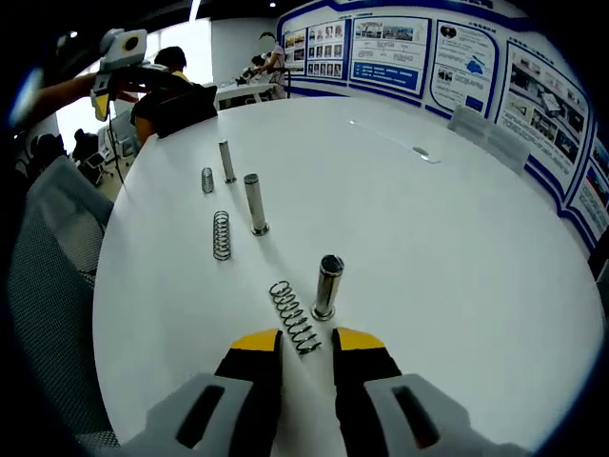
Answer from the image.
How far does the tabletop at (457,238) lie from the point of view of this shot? 184 millimeters
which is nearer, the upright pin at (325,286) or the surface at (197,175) The upright pin at (325,286)
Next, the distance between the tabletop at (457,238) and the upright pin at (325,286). 185 millimeters
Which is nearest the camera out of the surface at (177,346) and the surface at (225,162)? The surface at (177,346)
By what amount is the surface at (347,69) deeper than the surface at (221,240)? 1901 millimeters
